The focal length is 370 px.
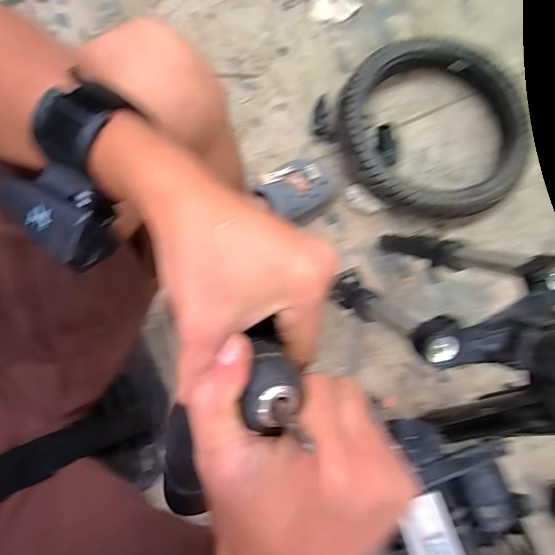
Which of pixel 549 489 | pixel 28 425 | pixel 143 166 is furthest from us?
pixel 549 489

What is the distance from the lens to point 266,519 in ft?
0.485

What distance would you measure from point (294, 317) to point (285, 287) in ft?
0.053

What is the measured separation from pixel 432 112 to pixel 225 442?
0.811 meters

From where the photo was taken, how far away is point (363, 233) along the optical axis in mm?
722

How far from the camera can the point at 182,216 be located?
180 mm

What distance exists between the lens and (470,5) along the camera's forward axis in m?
0.820

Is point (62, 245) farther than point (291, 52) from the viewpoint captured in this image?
No

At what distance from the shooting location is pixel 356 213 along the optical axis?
0.727 m

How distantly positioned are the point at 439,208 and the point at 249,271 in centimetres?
60.1

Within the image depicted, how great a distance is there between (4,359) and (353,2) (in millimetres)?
914

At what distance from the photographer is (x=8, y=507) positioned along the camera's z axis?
0.289m

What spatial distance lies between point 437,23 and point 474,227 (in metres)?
0.457

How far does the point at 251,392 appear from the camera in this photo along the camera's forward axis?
16.1 cm

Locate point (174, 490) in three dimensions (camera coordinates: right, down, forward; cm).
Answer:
(-8.0, 16.5, 29.0)

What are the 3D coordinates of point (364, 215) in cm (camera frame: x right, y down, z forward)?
(17.0, -12.0, 72.7)

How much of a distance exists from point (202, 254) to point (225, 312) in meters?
0.029

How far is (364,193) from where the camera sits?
0.713m

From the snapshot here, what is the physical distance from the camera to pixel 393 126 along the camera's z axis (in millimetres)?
756

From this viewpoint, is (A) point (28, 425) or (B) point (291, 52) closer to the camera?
(A) point (28, 425)

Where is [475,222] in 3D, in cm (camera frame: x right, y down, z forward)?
(38.5, -10.7, 72.8)

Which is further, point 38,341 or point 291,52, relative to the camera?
point 291,52

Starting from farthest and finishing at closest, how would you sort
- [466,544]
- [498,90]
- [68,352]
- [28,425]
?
[498,90] → [466,544] → [68,352] → [28,425]
